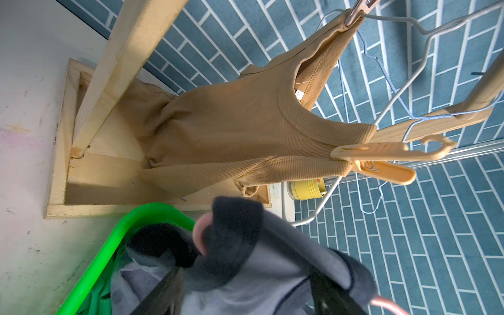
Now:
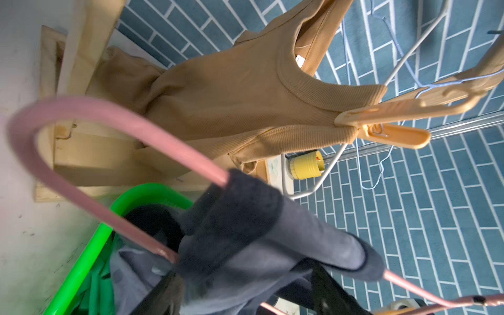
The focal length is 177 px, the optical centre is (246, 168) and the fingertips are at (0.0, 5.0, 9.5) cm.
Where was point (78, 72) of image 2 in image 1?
[101, 105]
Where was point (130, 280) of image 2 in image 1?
[129, 301]
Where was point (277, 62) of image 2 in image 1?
[278, 96]
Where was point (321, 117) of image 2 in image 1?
[318, 150]
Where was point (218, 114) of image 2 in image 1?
[223, 139]
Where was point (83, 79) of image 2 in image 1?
[105, 110]
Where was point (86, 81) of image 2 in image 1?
[107, 112]
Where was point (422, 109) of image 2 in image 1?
[404, 152]
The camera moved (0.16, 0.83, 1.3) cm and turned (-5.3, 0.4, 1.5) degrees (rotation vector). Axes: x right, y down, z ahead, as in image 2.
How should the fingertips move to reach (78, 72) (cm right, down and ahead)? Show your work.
In image 1: (101, 105)
Lens distortion: small, but non-square pixels can throw off triangulation
Estimated depth ≈ 16.0 cm
Right of the camera ≈ -15.2 cm
Down from the camera ≈ -8.2 cm
From the fingertips = (right, down, depth) - fingertips = (-15.2, -8.2, 16.0) - (0.0, 5.0, 9.5) = (-15.2, -13.2, 6.5) cm
Would closing now pinch that exact spot? no
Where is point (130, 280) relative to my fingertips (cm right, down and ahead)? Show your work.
In image 1: (129, 301)
Lens distortion: small
Corrected for the turn = (129, 301) rotated by (5.3, -0.4, -1.5) degrees = (138, 280)
Disparity in x = 138 - 130 = 8 px, too small to triangulate
Estimated depth ≈ 24.7 cm
Right of the camera ≈ -16.3 cm
Down from the camera ≈ 14.6 cm
From the fingertips = (right, down, depth) - fingertips = (-16.3, 14.6, 24.7) - (0.0, 5.0, 9.5) = (-16.3, 9.6, 15.2) cm
Would closing now pinch that exact spot? no
